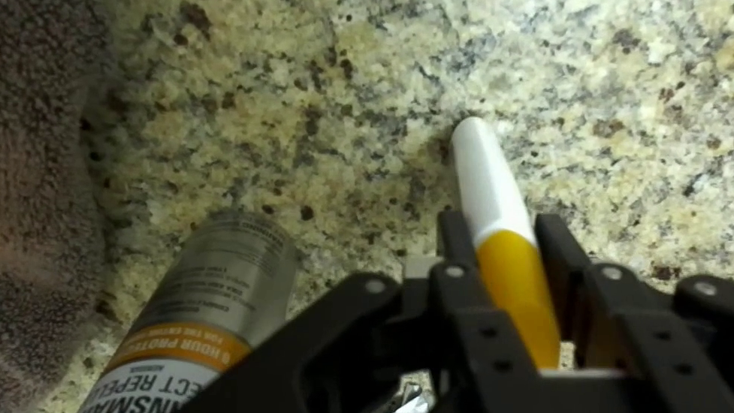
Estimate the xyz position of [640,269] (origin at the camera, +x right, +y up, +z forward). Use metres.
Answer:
(0.131, -0.030, 0.256)

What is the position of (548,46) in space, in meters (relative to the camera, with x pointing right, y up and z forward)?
(0.072, 0.063, 0.211)

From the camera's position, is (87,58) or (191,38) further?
(191,38)

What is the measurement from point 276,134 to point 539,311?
14.0 centimetres

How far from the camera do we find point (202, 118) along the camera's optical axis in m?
0.232

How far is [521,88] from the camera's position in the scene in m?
0.219

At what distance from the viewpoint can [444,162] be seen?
23.6cm

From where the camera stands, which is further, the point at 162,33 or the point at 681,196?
the point at 681,196

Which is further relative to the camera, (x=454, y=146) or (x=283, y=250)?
(x=283, y=250)

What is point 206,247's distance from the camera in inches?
8.91

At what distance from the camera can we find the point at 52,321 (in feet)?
0.792

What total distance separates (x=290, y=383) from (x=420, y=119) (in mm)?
154

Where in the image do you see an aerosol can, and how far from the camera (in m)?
(217, 310), 0.192 m

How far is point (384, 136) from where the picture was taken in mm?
232

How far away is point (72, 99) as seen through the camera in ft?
0.587

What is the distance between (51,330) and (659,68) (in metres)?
0.273

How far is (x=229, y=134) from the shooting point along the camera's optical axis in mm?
235

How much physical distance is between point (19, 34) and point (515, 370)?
16.0 centimetres
